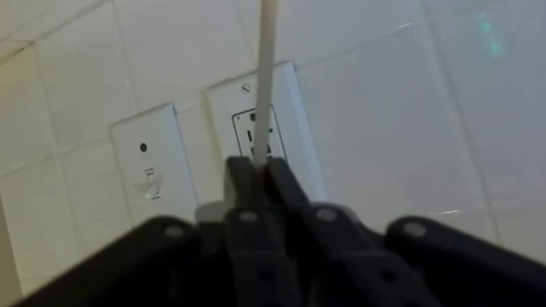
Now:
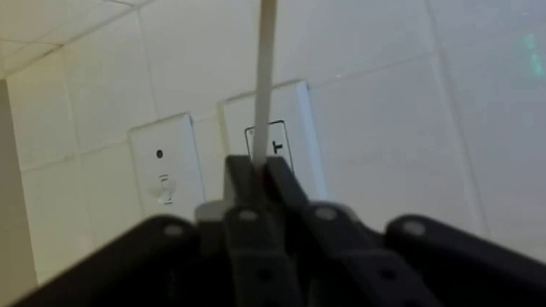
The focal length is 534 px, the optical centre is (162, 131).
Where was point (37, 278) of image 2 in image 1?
[21, 287]
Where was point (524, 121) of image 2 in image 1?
[519, 88]
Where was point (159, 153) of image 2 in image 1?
[143, 147]
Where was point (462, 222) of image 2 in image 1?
[462, 195]
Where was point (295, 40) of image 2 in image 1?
[278, 21]
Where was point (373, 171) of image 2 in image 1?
[368, 150]
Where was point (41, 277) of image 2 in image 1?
[26, 285]
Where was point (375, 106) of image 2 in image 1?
[365, 83]
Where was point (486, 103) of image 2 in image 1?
[480, 73]
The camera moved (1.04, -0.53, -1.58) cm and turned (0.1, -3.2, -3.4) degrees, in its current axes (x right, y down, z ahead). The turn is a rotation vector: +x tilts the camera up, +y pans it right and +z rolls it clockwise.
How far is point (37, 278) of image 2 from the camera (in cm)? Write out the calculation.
In image 1: (21, 287)
Lens distortion: small
With the camera's turn undone = (21, 287) rotated by (-0.1, 3.2, 3.4) degrees = (44, 278)
Disparity in x = 44 - 37 = 7 px, too small to triangulate
Estimated depth ≈ 58.9 cm
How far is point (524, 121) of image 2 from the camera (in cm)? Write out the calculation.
In image 1: (519, 88)
Lens distortion: small
With the camera's turn undone = (519, 88) rotated by (-0.1, 3.2, 3.4) degrees = (566, 110)
Disparity in x = 566 - 524 = 42 px
Pixels from centre = 566 - 162 = 404 px
Depth = (focal length × move right - pixels from centre × move ahead) / disparity = (534 × 1.04 - 404 × (-1.58)) / 42 = (555.36 - (-638.32)) / 42 = 1193.68 / 42 = 28.4 cm
